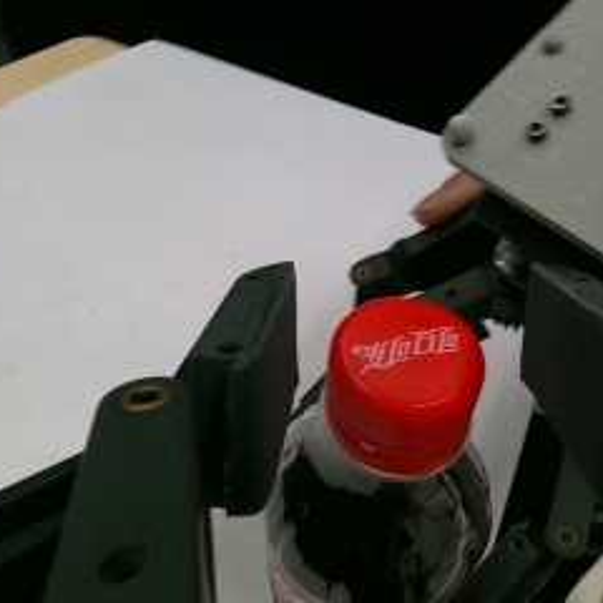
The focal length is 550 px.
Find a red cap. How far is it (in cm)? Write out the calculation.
Pixel: (405, 370)
Endpoints: (395, 474), (413, 299)
Apparent span = √((413 - 395)² + (474 - 299)²) = 176 px
True span ≈ 3.5 cm
Depth = focal length × true span / apparent span = 550 × 3.5 / 176 = 10.9 cm
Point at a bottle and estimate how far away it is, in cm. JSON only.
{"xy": [380, 508], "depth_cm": 12.1}
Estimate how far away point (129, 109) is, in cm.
49.3
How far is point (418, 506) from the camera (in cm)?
12.3
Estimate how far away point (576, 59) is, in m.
0.111
